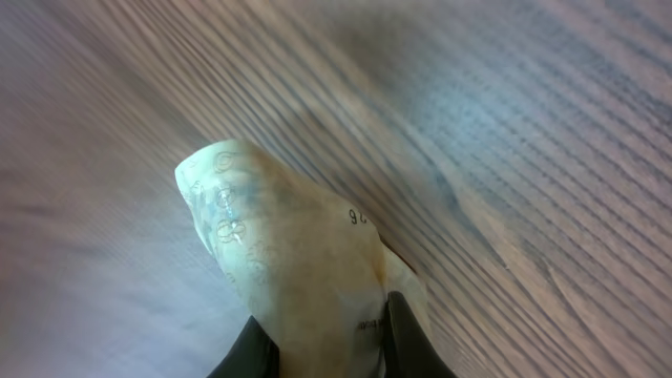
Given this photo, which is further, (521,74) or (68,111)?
(68,111)

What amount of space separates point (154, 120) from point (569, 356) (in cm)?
23.5

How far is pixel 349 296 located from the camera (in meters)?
0.076

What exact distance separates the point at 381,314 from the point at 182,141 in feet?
0.421

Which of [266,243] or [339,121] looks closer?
[266,243]

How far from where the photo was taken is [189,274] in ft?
0.585

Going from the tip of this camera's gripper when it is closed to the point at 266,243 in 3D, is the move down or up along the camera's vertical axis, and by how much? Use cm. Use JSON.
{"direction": "up", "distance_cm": 2.2}

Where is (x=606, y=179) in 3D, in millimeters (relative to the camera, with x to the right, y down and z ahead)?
(121, -4, 148)

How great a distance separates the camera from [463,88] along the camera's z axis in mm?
145

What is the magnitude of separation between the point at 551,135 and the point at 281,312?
139 millimetres

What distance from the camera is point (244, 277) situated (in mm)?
75

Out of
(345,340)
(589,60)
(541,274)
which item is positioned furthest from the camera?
(541,274)

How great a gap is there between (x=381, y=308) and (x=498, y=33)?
123 mm

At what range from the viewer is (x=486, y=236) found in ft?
0.523

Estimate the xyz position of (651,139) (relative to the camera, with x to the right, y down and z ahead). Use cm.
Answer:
(13.5, -2.0, 14.3)

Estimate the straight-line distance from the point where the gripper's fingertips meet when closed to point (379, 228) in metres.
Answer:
0.073

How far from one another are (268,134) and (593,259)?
162 mm

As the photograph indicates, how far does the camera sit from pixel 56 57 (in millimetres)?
156

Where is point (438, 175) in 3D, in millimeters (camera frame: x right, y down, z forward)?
(48, -5, 154)

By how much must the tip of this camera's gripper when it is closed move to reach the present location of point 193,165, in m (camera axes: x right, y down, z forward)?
(-0.040, -0.041, 0.004)

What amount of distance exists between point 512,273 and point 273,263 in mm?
135

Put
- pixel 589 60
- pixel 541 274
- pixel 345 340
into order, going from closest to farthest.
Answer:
1. pixel 345 340
2. pixel 589 60
3. pixel 541 274

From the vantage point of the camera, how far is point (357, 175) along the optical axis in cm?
15.8

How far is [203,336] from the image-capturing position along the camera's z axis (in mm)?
187

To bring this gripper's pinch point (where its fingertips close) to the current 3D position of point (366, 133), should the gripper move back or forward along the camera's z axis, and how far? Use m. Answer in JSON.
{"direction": "forward", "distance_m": 0.058}

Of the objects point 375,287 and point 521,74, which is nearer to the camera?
point 375,287

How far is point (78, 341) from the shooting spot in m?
0.196
